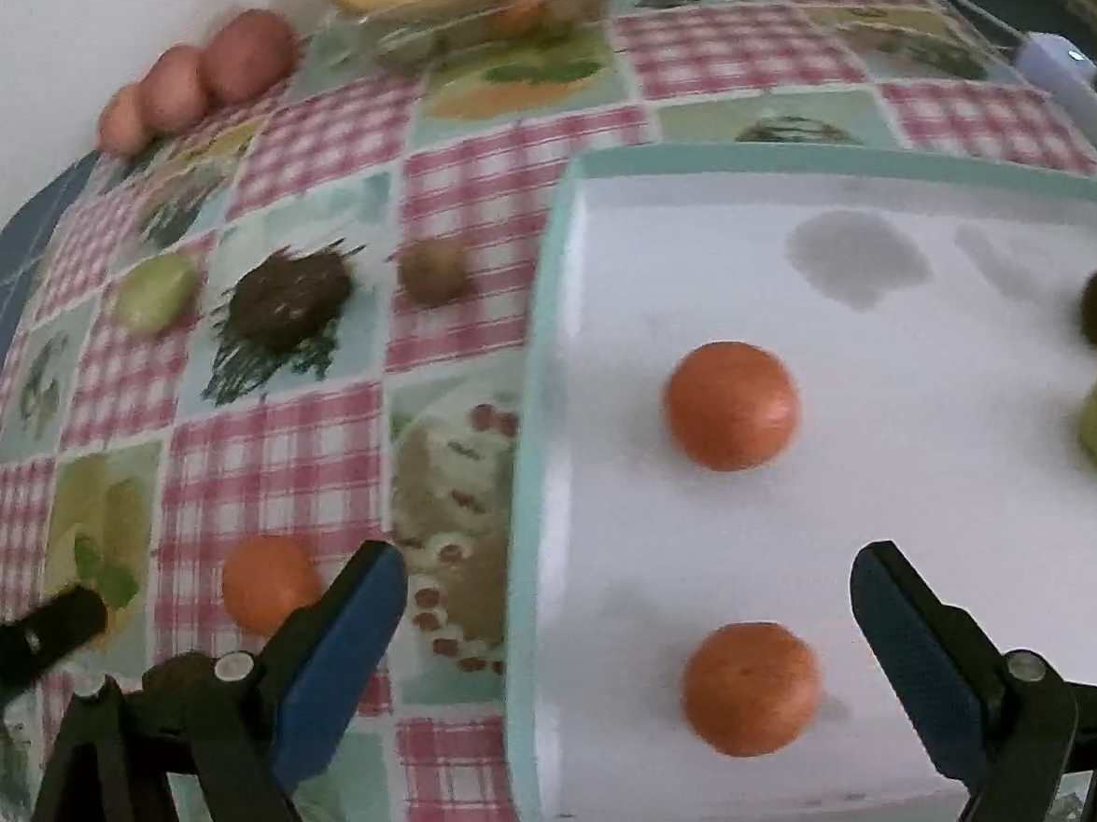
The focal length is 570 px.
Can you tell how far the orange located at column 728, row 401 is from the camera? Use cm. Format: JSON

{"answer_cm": 16}

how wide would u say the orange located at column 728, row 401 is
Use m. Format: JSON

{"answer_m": 0.04}

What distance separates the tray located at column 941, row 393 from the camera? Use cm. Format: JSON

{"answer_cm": 18}

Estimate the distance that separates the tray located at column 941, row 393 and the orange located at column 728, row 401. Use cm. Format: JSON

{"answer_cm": 9}

